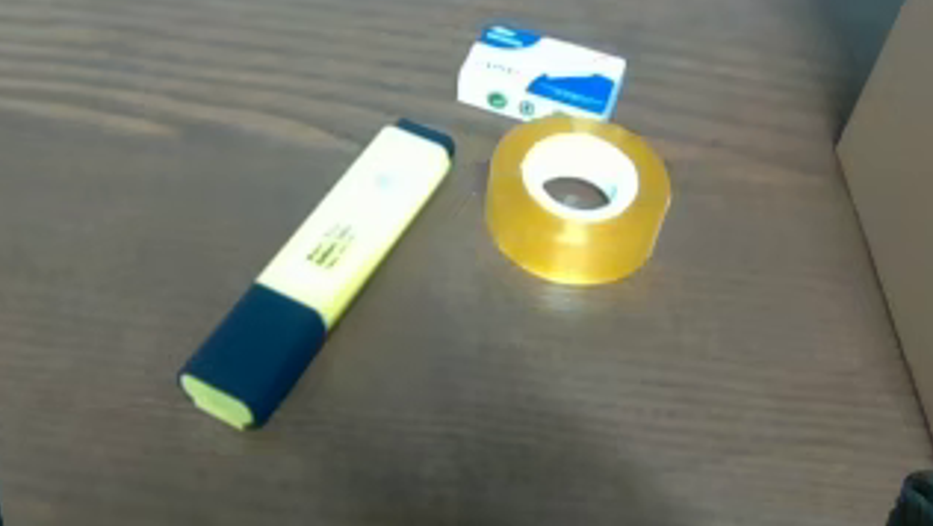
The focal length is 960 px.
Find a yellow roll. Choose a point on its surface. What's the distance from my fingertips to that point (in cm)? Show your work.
Where the fingertips would meet: pixel (425, 523), depth ≈ 9.5 cm
Yellow roll: pixel (583, 246), depth ≈ 28.2 cm
Forward = object depth - fingertip depth = 28.2 - 9.5 = 18.7 cm
Right of the fingertips ≈ 4.4 cm
Down from the fingertips ≈ -1.5 cm
Total distance = sqrt(forward^2 + right^2 + down^2) = sqrt(18.7^2 + 4.4^2 + (-1.5)^2) = 19.3 cm
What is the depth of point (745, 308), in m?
0.286
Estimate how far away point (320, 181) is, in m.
0.311
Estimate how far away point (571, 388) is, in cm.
26.3
